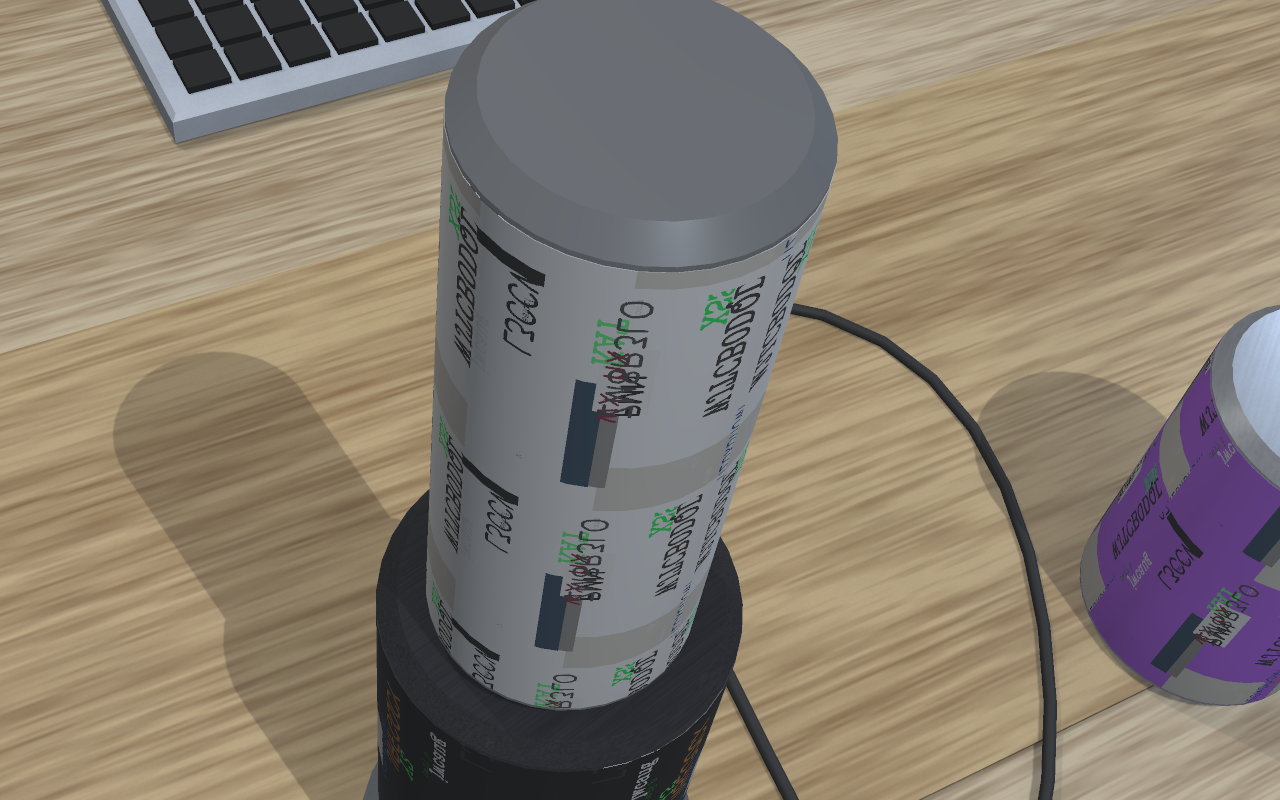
Question: Camera-to-can at <606, 327> range? No need to be exact.
Answer: 21 cm

Question: I'd like to know the distance between pixel <1049, 717> and the can at <606, 327>. No need to be exact.
Answer: 31 cm

Question: depth from camera for pixel <384, 742>
No need to be exact.
Answer: 34 cm

